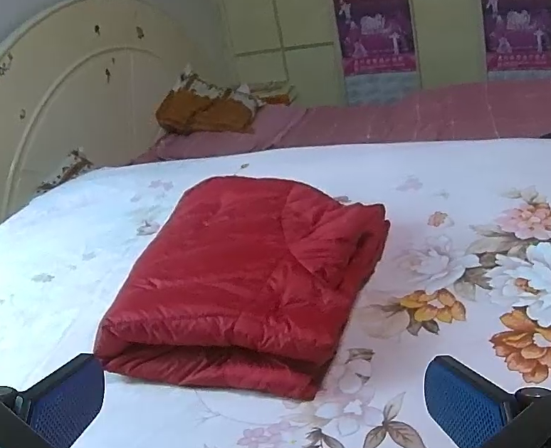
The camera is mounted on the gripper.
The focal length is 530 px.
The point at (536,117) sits 1567 millimeters from the camera.
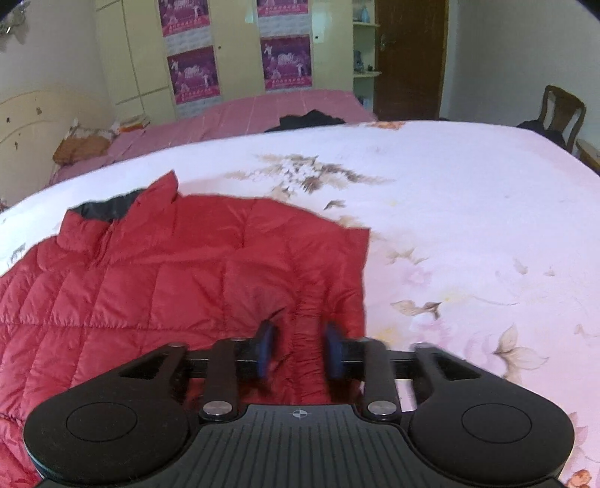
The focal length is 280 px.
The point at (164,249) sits 239 millimeters from the camera.
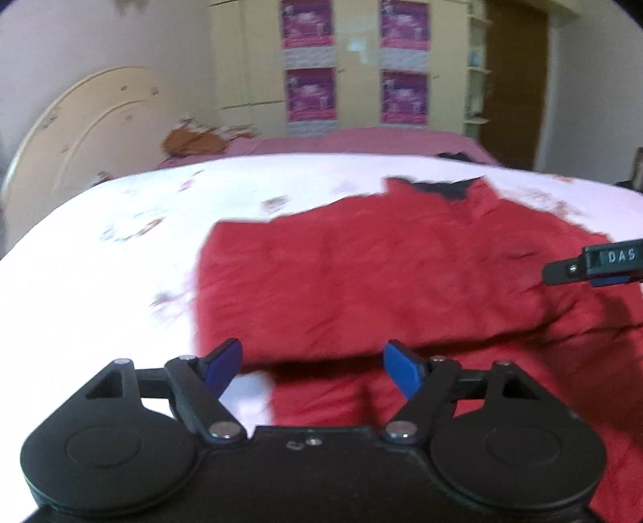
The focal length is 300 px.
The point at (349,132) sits 1743 millimeters from the camera.
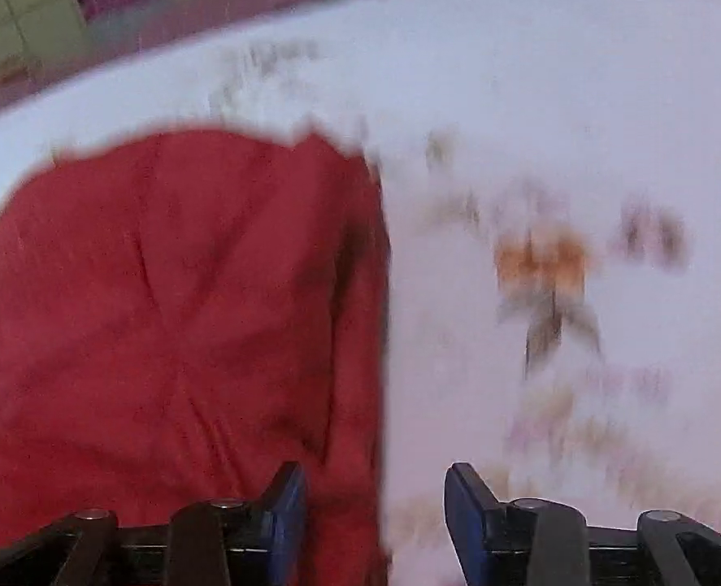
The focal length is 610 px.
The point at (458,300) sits 303 millimeters from the camera.
